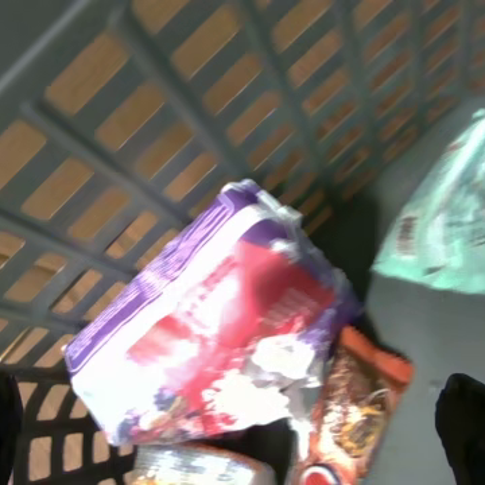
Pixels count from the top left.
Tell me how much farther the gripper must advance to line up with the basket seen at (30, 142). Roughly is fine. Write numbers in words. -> six centimetres
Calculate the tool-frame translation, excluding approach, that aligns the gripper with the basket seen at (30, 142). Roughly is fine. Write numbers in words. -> left: six centimetres / up: four centimetres
